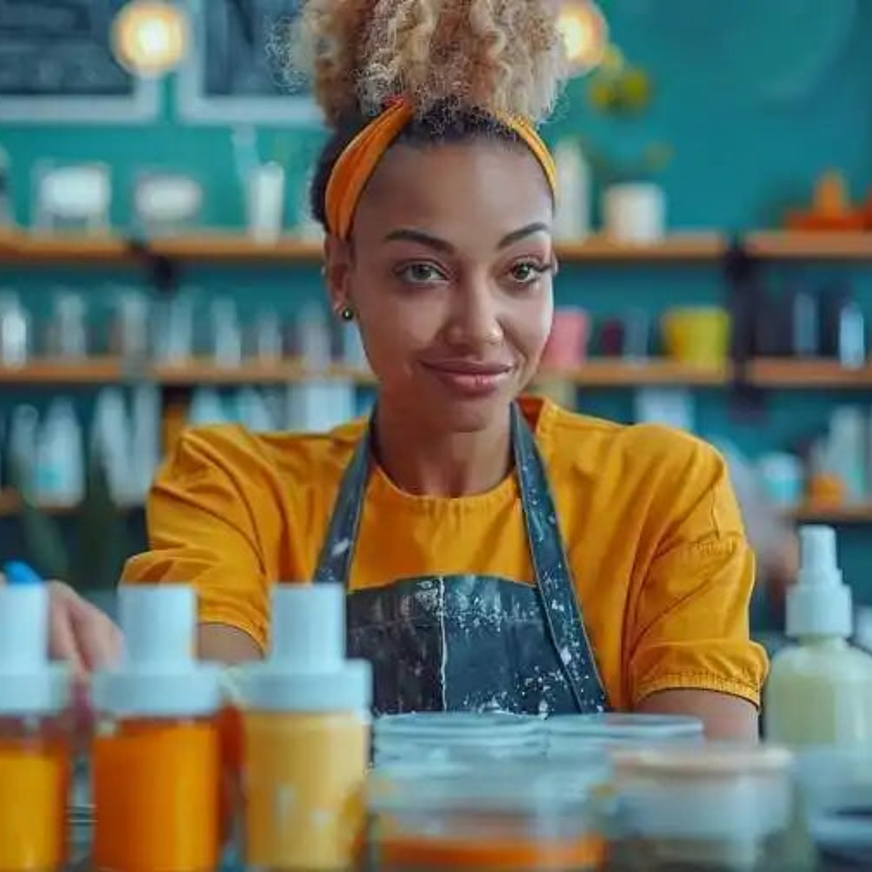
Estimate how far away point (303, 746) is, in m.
0.857
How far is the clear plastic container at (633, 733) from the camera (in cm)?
104.2
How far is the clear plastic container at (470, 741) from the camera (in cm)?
105.2
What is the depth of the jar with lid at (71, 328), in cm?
526.2
